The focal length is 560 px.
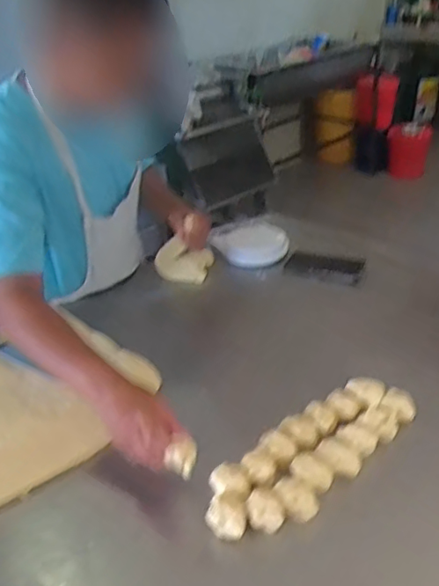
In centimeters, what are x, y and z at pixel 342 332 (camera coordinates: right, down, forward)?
(22.0, 7.0, 98.3)

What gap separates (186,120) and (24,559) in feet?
8.105

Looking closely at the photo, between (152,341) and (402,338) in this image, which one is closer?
(402,338)

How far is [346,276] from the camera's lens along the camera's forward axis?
1152 mm

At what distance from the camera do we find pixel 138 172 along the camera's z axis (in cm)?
113.0

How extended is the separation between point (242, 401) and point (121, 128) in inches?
21.80

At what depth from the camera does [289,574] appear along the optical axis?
0.630m

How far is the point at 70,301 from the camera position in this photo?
1171mm

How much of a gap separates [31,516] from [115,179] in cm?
60.6

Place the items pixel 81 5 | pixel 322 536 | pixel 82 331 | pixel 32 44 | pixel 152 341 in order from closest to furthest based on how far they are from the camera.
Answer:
pixel 322 536 < pixel 32 44 < pixel 81 5 < pixel 82 331 < pixel 152 341

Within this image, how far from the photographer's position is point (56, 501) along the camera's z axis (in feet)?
2.460

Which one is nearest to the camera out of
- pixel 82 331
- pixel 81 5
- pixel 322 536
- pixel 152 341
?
pixel 322 536

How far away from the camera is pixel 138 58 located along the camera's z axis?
99.6 cm

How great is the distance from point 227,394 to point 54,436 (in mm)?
262

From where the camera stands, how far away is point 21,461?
0.781m

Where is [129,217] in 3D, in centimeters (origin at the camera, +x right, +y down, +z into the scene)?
(-18.2, -15.3, 113.8)

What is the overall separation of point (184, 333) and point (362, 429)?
21.70 inches

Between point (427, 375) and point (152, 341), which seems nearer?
point (427, 375)

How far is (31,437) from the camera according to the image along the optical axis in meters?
0.806

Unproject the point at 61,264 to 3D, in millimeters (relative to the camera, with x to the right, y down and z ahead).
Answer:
(-294, -53, 1039)

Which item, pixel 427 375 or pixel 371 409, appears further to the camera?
pixel 427 375

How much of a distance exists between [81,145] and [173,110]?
10.59 inches

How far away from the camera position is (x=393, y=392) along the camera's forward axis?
0.831 m
